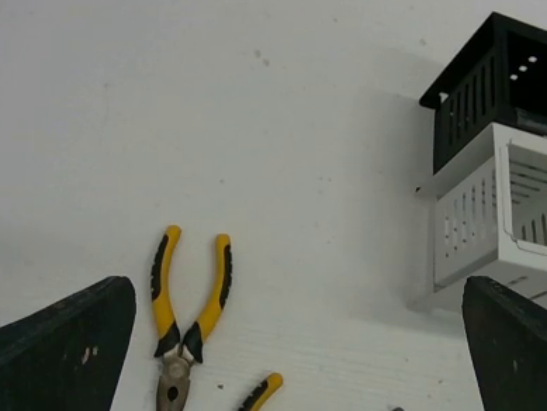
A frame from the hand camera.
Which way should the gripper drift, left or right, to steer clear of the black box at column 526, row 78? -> left
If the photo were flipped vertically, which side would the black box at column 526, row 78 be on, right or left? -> right
